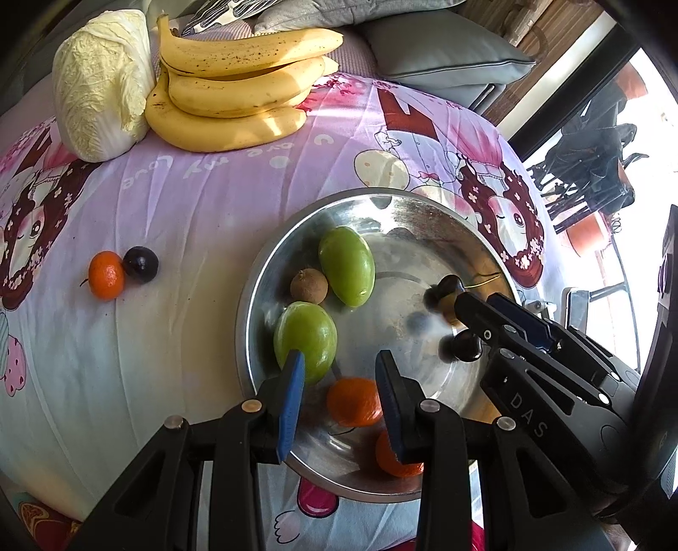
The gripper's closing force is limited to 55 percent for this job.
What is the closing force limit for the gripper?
55 percent
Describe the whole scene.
Black gripper arms reach over a surface covered with a pastel cartoon-print cloth. A round bowl holds green, orange, brown and dark fruits, while more fruit and a pale cabbage lie on the cloth. Grey cushions are visible in the background.
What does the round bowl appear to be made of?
It appears to be made of shiny metal.
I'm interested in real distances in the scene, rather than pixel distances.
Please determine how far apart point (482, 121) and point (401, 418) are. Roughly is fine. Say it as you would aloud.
twenty-one inches
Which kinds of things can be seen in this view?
Bananas, cabbage, round and oval fruits, a bowl, a patterned cloth, cushions and gripper arms.
